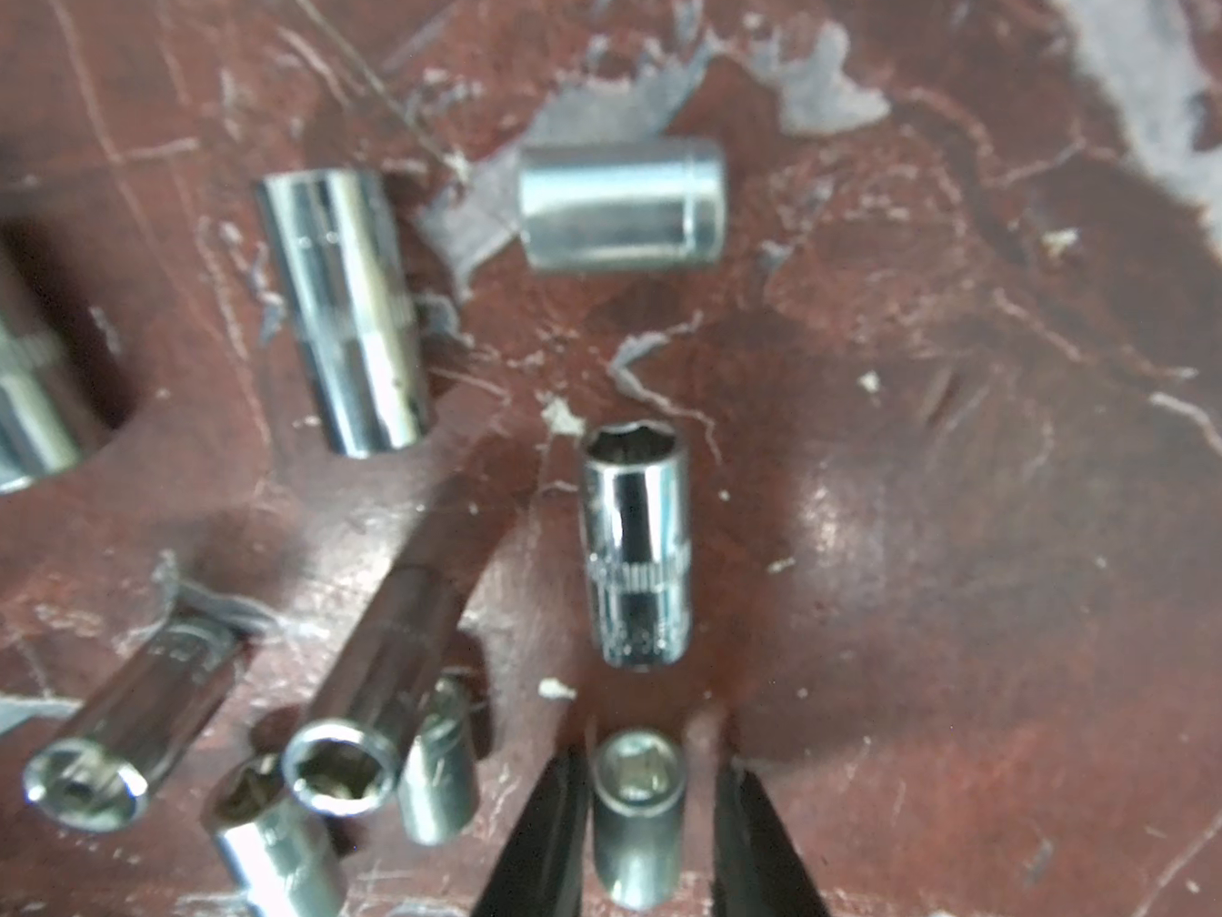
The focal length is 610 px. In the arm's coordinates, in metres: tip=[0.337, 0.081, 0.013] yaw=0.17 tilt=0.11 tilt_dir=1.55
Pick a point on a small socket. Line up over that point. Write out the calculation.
Small socket: at (637, 829)
Going straight down, the gripper lands at: (648, 785)
Gap right in the image ≈ -0.001 m
Gap up in the image ≈ 0.003 m
Image right, in the arm's axes = (cos(yaw), sin(yaw)) = (cos(0.17), sin(0.17)) = (0.986, 0.169)
Image up, in the arm's axes = (-sin(yaw), cos(yaw)) = (-0.169, 0.986)
Move = gap right × image right + gap up × image up = -0.001 × (0.986, 0.169) + 0.003 × (-0.169, 0.986) = (-0.001, 0.003) m
New position = tip + move = (0.337, 0.081) + (-0.001, 0.003) = (0.336, 0.084) m
Length of the move = √((-0.001)² + 0.003²) = 0.003 m
Lined up before moving (within 0.02 m)? 0.003 < 0.02, so yes
